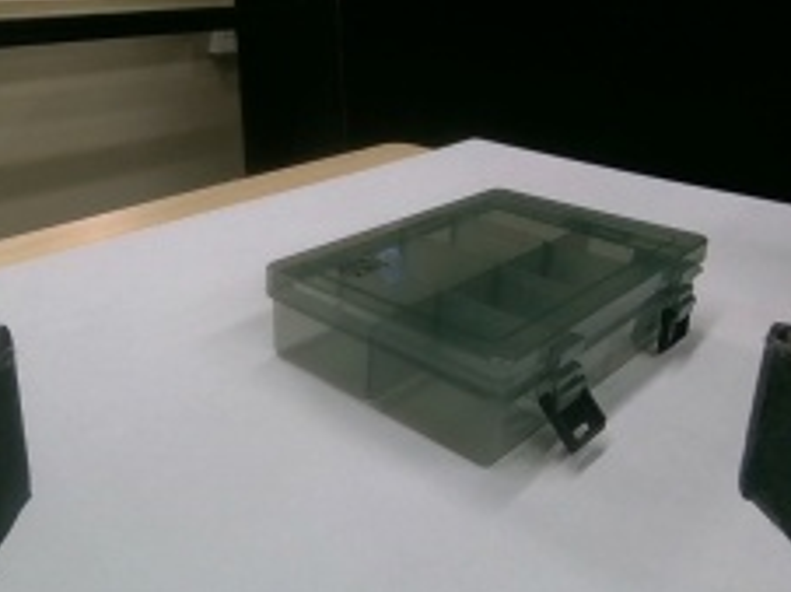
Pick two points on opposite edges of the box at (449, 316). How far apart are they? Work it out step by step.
Physical size ≈ 17.4 cm
Endpoints: (266, 274), (627, 358)
Size in the image = sqrt((627 - 266)^2 + (358 - 274)^2) = 371 px
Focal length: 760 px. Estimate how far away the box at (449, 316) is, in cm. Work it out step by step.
Distance from the camera = focal length * physical size / size in the image = 760 * 17.4 / 371 = 35.6 cm
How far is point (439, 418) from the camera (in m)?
0.309
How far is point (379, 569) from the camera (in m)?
0.250
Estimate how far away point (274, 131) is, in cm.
159.4
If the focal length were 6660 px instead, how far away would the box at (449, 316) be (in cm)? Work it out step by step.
Distance from the camera = focal length * physical size / size in the image = 6660 * 17.4 / 371 = 312.4 cm
